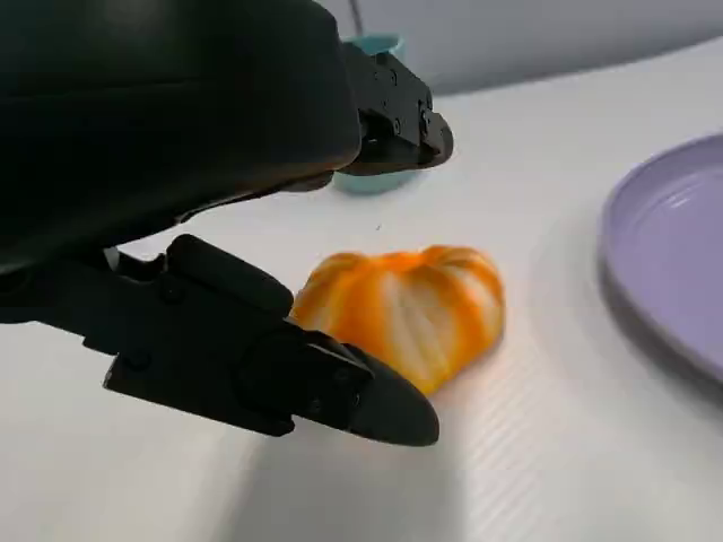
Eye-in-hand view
Prompt: Which of pixel <705, 435> and pixel <415, 195> is at the greater distance from the camera? Return JSON.
Response: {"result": "pixel <415, 195>"}

Prompt: hey which is further back, pixel <364, 514> or pixel <604, 78>
Return JSON.
Response: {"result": "pixel <604, 78>"}

Prompt: Which is at a greater distance from the camera, pixel <589, 501> or pixel <62, 357>? Return JSON.
Response: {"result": "pixel <62, 357>"}

Prompt: Quick one: depth of pixel <76, 407>? I need it in inches. No need to be exact. Return JSON.
Response: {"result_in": 10}

Prompt: Let me check the distance from pixel <76, 407> to pixel <364, 514>. I need it in inches. No need to be exact. Return JSON.
Response: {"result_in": 8}

Prompt: distance from pixel <604, 78> to pixel <705, 435>? I need it in inches. No need to be exact. Return JSON.
Response: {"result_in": 14}

